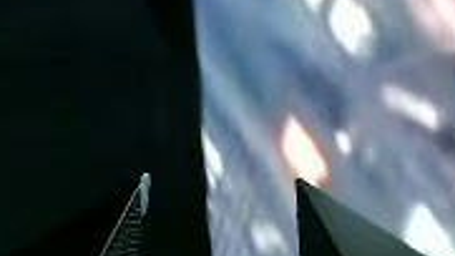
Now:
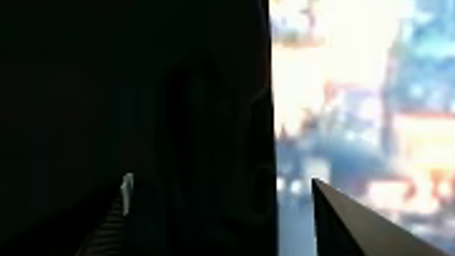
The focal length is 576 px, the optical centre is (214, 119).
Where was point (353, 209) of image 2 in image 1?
on the gripper
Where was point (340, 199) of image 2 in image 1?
on the gripper
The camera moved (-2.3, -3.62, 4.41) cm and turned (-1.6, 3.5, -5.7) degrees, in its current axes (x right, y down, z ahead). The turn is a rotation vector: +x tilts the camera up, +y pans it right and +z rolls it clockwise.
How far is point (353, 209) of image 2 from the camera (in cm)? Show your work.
In image 1: it moves with the camera, so can't triangulate
Depth by eye ≈ 17.0 cm
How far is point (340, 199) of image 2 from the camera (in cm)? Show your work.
In image 1: it moves with the camera, so can't triangulate
Depth by eye ≈ 17.8 cm
